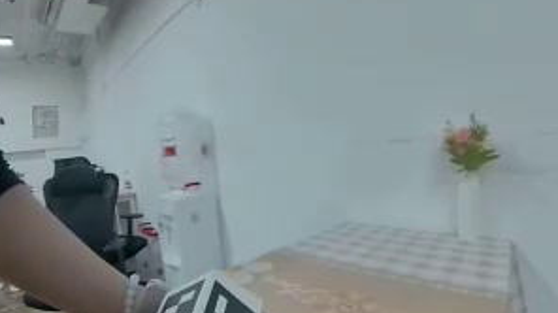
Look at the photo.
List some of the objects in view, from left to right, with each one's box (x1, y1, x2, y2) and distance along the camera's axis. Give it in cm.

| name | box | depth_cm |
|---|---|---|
| checkered tablecloth | [288, 222, 517, 296] | 58.7 |
| white vase | [454, 172, 481, 239] | 74.1 |

